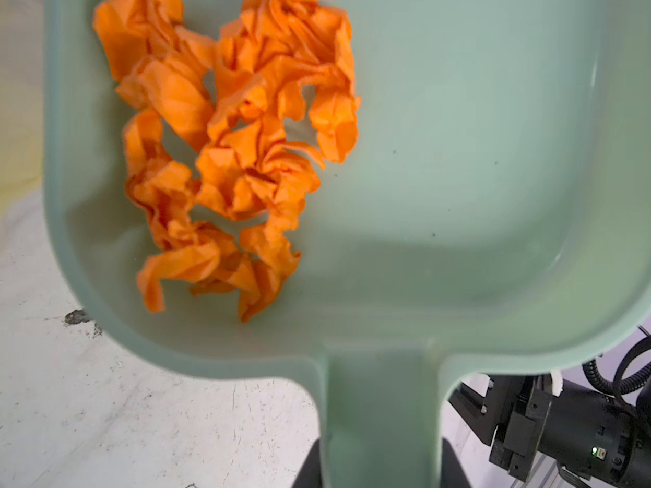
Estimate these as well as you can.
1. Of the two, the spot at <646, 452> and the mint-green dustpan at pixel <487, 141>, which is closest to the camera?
mint-green dustpan at pixel <487, 141>
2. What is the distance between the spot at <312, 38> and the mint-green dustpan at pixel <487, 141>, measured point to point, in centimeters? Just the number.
5.4
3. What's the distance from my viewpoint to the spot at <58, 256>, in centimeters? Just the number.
8.2
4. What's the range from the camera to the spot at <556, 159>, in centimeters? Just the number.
9.4
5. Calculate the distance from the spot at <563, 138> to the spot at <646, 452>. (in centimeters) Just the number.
23.6
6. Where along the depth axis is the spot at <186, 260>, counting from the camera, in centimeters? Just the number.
9.6
